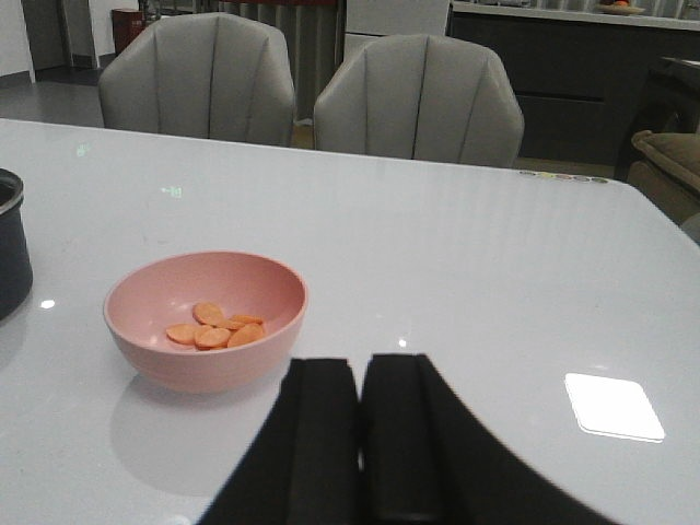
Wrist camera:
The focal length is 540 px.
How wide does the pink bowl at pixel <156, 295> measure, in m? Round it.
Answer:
around 0.12 meters
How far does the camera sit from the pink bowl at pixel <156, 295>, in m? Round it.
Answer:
around 0.40 meters
